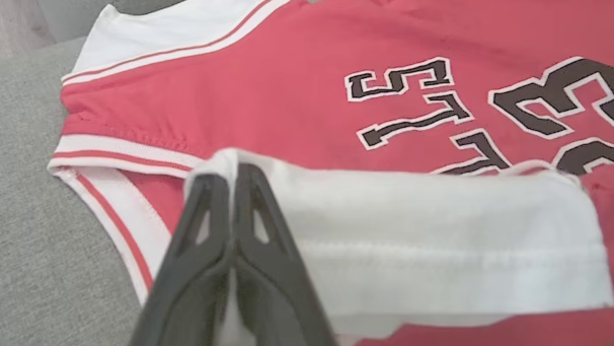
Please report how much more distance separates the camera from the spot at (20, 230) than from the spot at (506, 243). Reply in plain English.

Close to 6.2 centimetres.

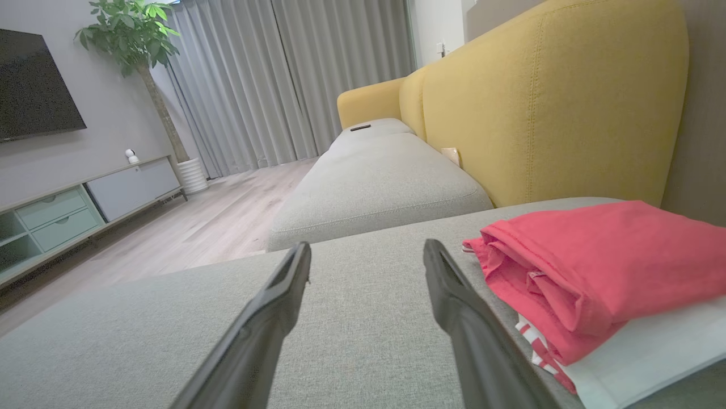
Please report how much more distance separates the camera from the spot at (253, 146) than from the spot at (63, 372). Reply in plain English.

Close to 345.9 centimetres.

